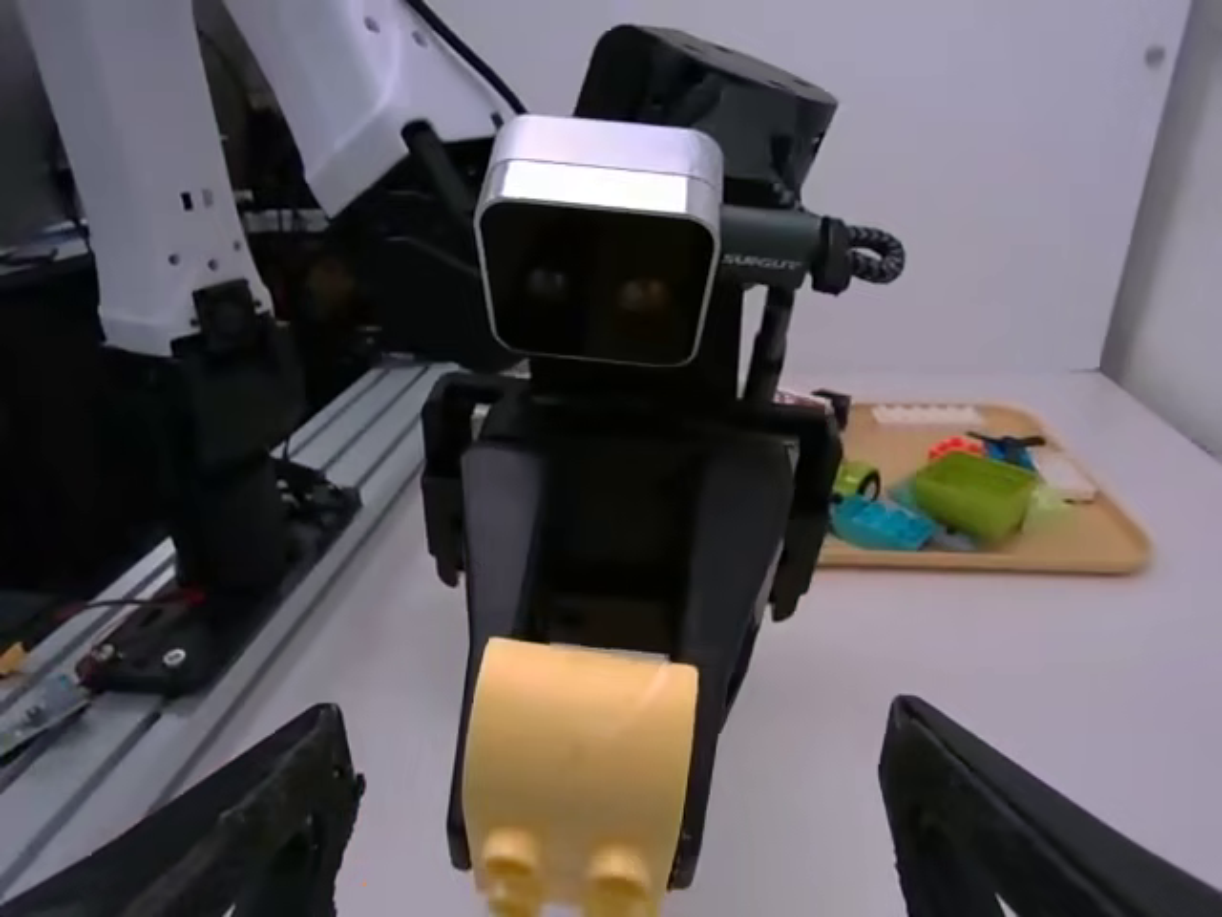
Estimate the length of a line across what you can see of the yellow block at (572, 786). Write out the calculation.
True size ~ 3.1 cm
Opposite edges: (465, 773), (684, 800)
Size in pixels = sqrt((684 - 465)**2 + (800 - 773)**2) = 221 px
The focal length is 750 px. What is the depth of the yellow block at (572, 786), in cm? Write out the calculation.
Depth = focal length * true size / size in pixels = 750 * 3.1 / 221 = 10.5 cm
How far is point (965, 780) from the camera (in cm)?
7.2
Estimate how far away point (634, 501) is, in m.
0.167
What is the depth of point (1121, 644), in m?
0.426
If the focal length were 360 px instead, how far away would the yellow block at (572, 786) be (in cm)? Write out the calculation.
Depth = focal length * true size / size in pixels = 360 * 3.1 / 221 = 5.0 cm
